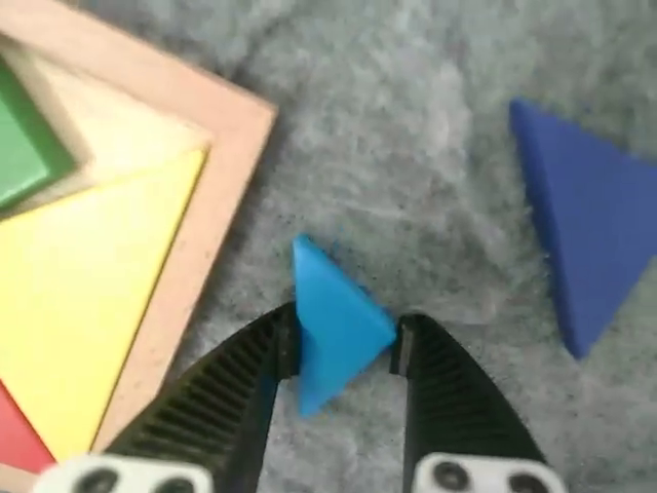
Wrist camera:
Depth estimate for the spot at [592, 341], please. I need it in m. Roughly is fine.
0.12 m
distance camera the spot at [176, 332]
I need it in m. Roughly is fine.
0.11 m
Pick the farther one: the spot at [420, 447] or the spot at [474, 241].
the spot at [474, 241]
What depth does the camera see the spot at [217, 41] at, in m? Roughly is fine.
0.10 m
